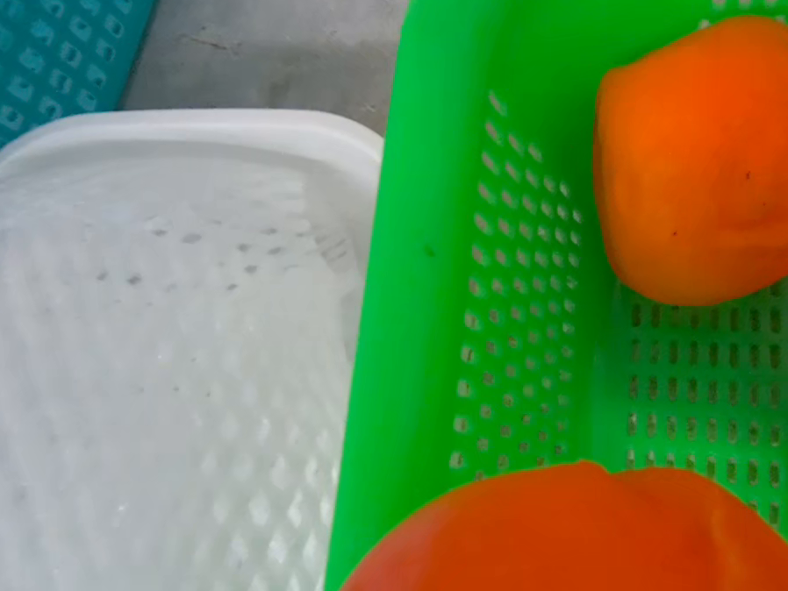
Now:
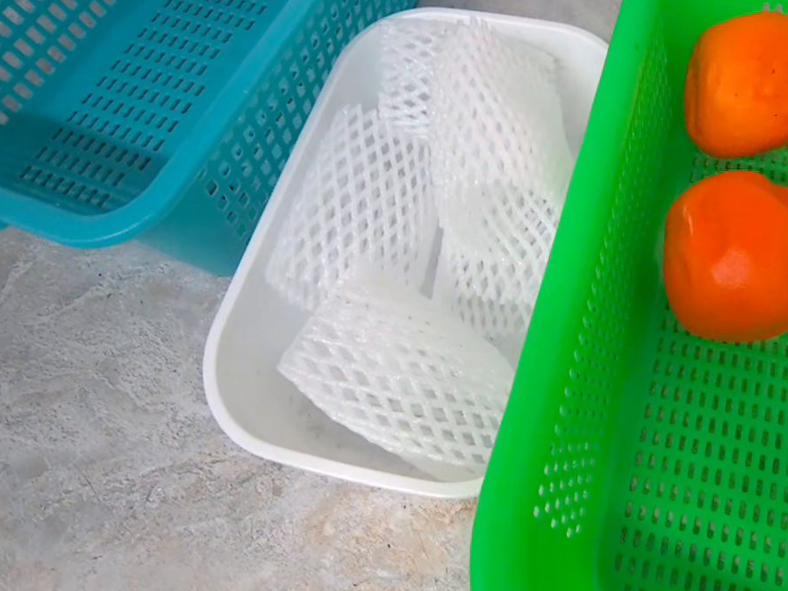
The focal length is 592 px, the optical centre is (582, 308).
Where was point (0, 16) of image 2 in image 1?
out of view
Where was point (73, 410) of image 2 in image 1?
out of view
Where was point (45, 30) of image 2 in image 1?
out of view
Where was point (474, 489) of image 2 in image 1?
out of view
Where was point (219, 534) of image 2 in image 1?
out of view
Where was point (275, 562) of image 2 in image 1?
out of view
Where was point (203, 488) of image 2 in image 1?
out of view
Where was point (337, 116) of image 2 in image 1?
out of view
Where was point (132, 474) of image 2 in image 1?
out of view
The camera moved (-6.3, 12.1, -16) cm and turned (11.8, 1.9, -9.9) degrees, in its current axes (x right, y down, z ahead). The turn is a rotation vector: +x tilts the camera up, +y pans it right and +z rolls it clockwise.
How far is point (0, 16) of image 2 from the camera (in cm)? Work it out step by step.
Same point in image 1: out of view, so can't triangulate
Estimated depth ≈ 36.8 cm
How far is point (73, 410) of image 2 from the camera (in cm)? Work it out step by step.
Same point in image 1: out of view, so can't triangulate
Estimated depth ≈ 32.3 cm
